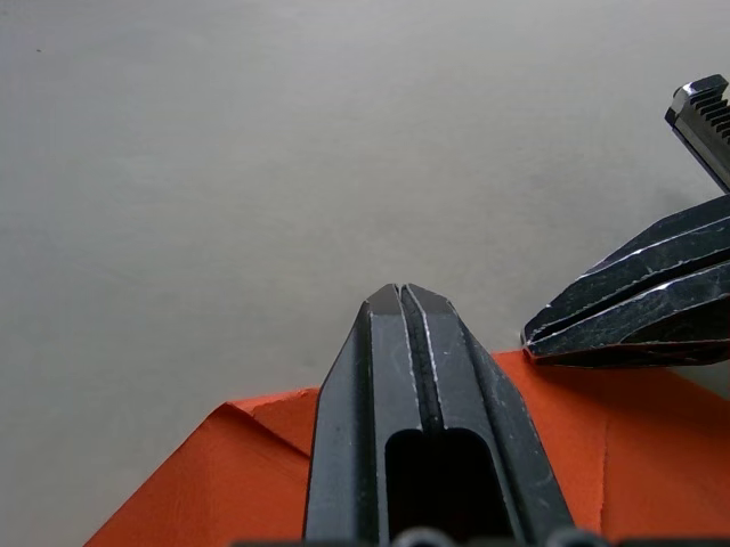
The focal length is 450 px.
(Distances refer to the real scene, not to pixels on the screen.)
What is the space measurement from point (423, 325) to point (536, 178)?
3.77 inches

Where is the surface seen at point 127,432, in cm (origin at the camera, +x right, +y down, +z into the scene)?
(-4.8, 3.2, 8.9)

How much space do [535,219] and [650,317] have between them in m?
0.05

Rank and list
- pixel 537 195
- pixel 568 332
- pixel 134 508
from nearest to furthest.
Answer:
pixel 134 508 < pixel 568 332 < pixel 537 195

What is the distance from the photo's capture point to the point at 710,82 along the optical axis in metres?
0.13

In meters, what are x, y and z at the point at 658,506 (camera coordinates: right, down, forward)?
(0.057, 0.046, 0.086)

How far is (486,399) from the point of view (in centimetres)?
6.4

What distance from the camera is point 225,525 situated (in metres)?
0.08

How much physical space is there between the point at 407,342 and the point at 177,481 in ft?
0.17

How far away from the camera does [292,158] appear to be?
0.14m

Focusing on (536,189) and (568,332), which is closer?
(568,332)

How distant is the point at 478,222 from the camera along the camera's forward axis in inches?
5.25

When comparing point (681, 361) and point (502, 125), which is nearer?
point (681, 361)

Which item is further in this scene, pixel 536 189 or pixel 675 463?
pixel 536 189

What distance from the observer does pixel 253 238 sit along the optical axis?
0.12 metres

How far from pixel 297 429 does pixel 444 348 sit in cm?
3.8

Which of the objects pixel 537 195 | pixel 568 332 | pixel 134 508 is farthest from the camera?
pixel 537 195

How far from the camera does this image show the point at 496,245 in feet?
0.43

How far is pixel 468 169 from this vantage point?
0.14m

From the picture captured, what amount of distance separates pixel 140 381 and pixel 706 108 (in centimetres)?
16.3

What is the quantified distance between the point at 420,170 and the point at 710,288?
0.270ft

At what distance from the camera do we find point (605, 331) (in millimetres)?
98

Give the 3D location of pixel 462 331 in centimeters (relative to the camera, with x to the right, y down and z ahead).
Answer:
(1.6, 0.9, 7.3)
